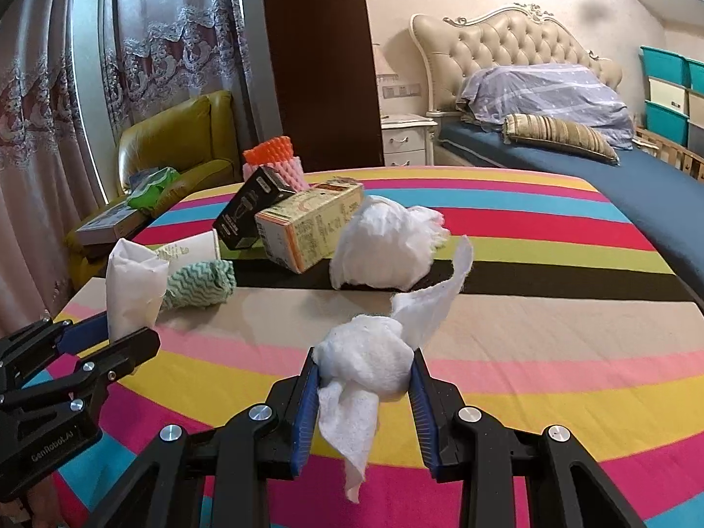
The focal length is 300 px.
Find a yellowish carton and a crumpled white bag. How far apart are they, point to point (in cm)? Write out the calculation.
Yellowish carton: at (308, 228), depth ≈ 25.0 cm
Crumpled white bag: at (386, 250), depth ≈ 19.5 cm
Offset across the image ≈ 6.7 cm
Depth offset = 25.0 - 19.5 = 5.5 cm
Distance = √(offset across the image² + depth offset²) = √(6.7² + 5.5²) = 8.7 cm
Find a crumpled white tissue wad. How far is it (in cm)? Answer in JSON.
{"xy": [364, 362], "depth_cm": 10.2}
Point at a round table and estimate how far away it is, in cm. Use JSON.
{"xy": [556, 386], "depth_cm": 14.1}
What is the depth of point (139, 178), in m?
1.16
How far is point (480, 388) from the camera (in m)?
0.15
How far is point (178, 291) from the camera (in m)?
0.23
